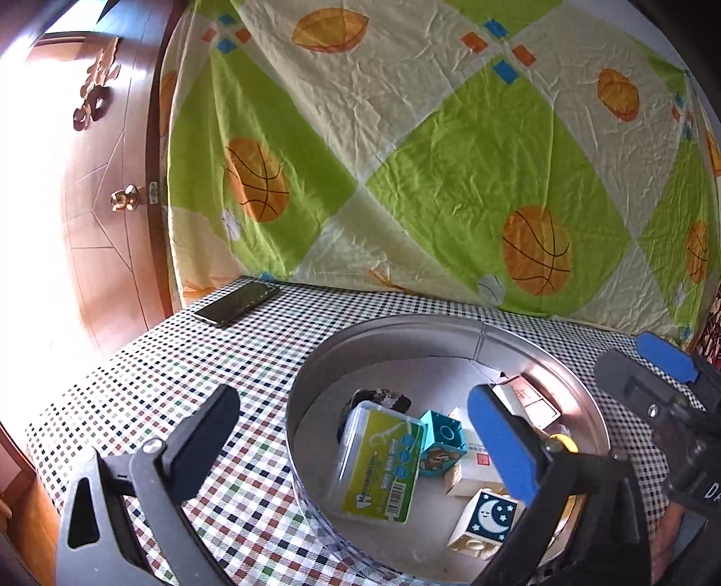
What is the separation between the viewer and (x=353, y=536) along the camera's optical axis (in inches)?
5.27

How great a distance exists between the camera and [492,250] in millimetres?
414

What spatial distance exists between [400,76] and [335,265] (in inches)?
14.13

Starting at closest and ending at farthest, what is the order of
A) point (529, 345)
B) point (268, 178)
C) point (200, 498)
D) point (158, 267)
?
point (200, 498) < point (529, 345) < point (268, 178) < point (158, 267)

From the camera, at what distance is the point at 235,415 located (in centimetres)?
9.6

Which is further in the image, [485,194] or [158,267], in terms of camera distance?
[158,267]

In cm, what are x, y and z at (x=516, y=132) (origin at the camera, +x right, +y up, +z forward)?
(26.0, 27.9, 31.3)

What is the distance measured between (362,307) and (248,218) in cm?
27.0

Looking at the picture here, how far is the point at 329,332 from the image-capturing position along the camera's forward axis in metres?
0.387

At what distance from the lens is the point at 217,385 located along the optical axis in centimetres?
27.0

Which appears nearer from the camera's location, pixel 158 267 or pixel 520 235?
pixel 520 235

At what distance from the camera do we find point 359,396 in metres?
0.214

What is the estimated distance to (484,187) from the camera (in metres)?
0.370

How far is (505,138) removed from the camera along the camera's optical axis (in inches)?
12.72

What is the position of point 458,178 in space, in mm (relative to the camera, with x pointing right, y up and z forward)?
(166, 203, 375)

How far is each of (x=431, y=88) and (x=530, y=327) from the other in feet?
1.437

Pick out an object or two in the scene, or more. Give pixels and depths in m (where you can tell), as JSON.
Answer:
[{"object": "metal tray", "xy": [451, 325], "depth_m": 0.302}, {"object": "desk", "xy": [189, 406]}]

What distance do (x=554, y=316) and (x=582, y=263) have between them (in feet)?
0.405
